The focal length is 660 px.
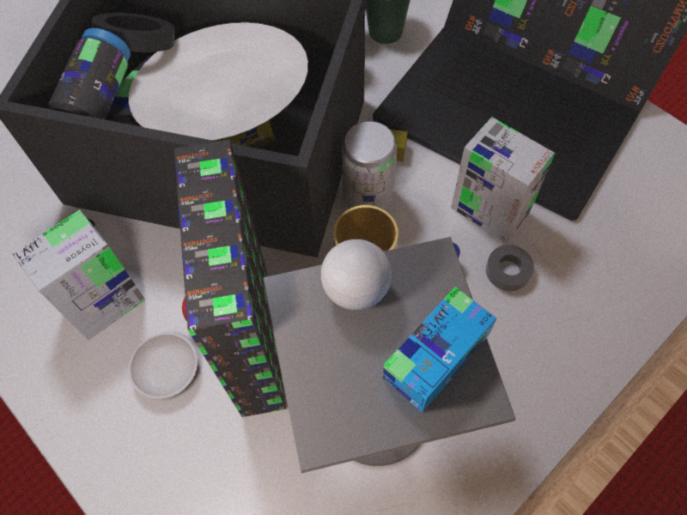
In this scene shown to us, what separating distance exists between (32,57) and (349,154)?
42.4 cm

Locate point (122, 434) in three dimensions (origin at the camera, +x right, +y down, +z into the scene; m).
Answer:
(-0.280, 0.225, 0.840)

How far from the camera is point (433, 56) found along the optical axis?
1.113 metres

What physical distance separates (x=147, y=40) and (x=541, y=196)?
0.599 m

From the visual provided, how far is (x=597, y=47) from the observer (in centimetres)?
103.8

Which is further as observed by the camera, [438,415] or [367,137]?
[367,137]

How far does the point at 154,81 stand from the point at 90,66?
100mm

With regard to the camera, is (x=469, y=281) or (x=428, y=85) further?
(x=428, y=85)

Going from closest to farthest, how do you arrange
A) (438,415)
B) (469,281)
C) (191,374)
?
(438,415) < (191,374) < (469,281)

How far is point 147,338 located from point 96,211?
24.2 centimetres

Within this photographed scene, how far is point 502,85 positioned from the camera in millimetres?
1079

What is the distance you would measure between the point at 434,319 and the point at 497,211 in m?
0.364

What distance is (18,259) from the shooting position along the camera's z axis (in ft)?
2.555

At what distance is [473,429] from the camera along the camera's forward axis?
0.589 m

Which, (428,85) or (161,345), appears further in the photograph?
(428,85)

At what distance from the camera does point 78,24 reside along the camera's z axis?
36.50 inches

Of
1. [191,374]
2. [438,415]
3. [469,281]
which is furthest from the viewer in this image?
[469,281]

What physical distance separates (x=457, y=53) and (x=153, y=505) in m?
0.829

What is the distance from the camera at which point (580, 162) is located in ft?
3.299

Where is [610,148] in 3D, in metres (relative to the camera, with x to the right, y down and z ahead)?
(0.409, -0.167, 1.016)

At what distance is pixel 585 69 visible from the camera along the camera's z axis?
1.061 metres

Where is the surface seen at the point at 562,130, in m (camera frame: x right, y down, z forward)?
(0.341, -0.199, 1.035)

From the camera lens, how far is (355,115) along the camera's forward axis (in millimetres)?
1032
